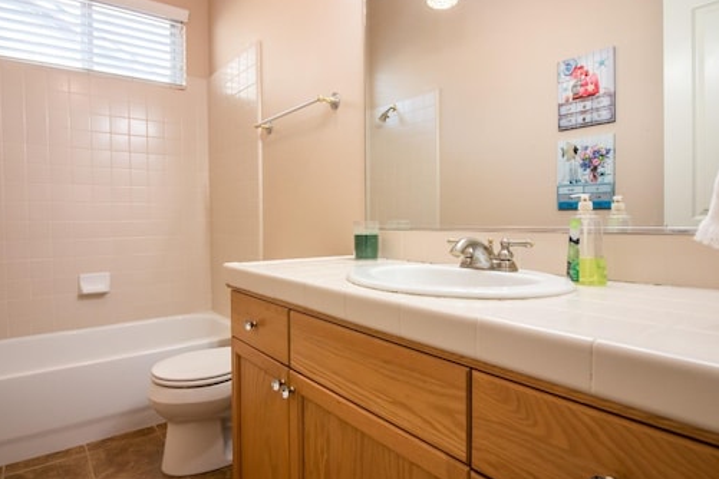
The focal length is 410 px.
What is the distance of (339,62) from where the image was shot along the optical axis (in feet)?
5.45

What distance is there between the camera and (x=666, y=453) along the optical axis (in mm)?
437

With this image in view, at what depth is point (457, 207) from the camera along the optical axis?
1.30m

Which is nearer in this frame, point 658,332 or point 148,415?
point 658,332

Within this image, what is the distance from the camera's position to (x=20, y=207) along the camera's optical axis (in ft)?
7.02

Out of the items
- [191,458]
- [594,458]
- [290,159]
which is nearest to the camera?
[594,458]

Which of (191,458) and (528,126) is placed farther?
(191,458)

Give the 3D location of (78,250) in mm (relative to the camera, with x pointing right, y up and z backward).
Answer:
(-1657, -63, -2310)

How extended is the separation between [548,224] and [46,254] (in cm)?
252

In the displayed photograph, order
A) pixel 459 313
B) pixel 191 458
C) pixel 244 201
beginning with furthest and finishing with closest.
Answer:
pixel 244 201 > pixel 191 458 > pixel 459 313

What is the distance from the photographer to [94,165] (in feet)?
7.70

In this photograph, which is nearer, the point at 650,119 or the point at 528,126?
the point at 650,119

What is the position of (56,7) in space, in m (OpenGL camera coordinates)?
(-1.73, 1.32, -2.23)

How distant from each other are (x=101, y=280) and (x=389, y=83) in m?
2.04

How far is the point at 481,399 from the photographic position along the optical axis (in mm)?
594

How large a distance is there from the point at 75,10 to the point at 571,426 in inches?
119

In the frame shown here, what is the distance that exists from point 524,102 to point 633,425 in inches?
36.0

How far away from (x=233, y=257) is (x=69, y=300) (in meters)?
0.96

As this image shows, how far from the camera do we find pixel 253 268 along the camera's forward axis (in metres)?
1.17

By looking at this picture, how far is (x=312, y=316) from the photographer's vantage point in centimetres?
93

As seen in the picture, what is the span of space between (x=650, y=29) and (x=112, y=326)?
2764 millimetres

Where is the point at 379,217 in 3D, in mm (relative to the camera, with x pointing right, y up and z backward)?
(69, 83, -1550)

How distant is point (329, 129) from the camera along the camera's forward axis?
1.73m
